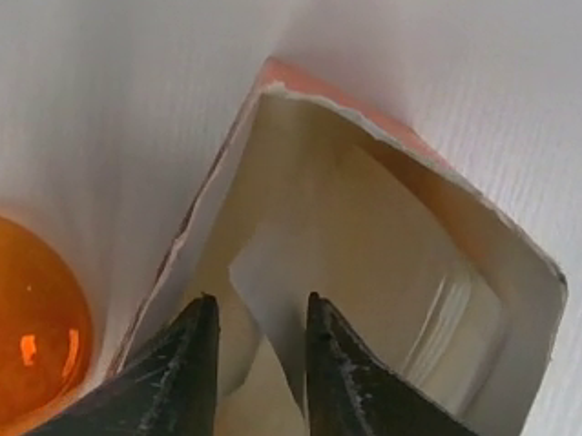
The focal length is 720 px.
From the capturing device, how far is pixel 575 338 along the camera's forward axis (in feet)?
0.807

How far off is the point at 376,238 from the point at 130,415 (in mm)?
137

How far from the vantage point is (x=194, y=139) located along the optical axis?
232mm

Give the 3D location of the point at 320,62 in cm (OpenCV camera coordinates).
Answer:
(0.9, -4.9, 22.6)

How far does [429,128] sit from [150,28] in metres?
0.094

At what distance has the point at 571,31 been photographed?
0.221m

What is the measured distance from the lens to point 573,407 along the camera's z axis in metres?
0.253

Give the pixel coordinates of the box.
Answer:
[500,250]

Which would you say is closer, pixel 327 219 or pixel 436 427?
pixel 436 427

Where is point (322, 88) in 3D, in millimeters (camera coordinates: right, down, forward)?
(9, -40, 220)

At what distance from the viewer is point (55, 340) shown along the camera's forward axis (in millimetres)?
244

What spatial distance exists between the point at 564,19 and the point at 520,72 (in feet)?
0.067

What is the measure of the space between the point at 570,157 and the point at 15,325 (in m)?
0.193

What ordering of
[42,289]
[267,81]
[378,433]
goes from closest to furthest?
[378,433]
[267,81]
[42,289]

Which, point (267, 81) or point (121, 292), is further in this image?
point (121, 292)

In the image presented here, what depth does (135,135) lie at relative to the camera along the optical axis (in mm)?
233

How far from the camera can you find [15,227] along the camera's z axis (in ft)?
0.788

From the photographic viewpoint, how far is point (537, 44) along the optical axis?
0.730ft
